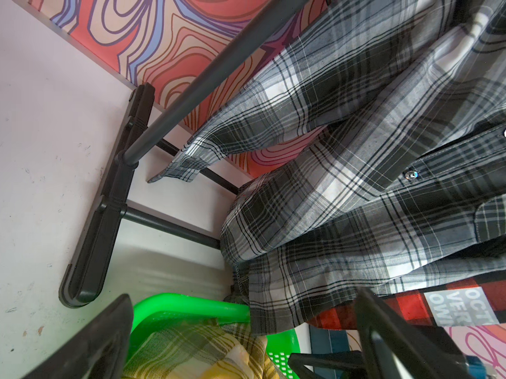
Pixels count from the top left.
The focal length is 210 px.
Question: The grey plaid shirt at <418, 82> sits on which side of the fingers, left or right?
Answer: For alignment with the grey plaid shirt at <418, 82>, the direction of travel is right.

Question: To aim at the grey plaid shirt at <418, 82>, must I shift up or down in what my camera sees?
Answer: To be aimed dead at the grey plaid shirt at <418, 82>, I should move in my camera view up.

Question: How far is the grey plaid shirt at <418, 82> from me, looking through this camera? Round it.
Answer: The grey plaid shirt at <418, 82> lies at roughly 22 cm from the camera.

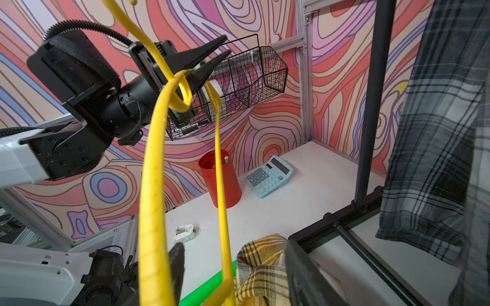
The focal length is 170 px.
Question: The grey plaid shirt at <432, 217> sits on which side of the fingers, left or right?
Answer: For alignment with the grey plaid shirt at <432, 217>, the direction of travel is right.

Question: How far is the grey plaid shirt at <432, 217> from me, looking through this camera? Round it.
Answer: The grey plaid shirt at <432, 217> lies at roughly 31 cm from the camera.

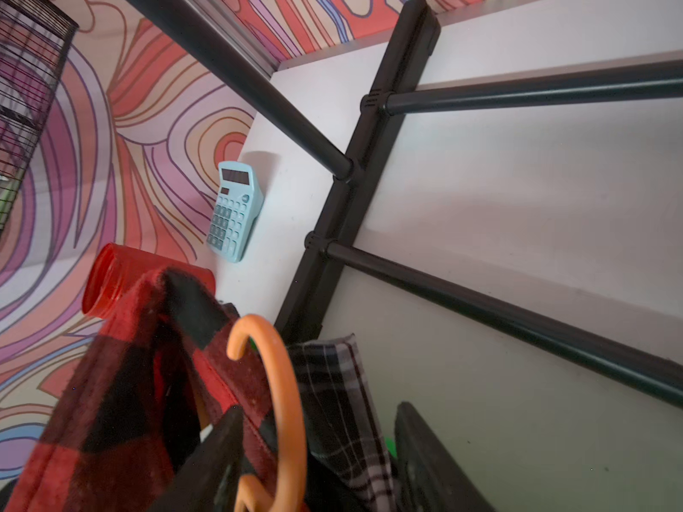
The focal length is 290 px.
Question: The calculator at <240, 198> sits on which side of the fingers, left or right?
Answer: For alignment with the calculator at <240, 198>, the direction of travel is left.

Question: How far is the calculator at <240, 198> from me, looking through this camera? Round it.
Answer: The calculator at <240, 198> lies at roughly 46 cm from the camera.

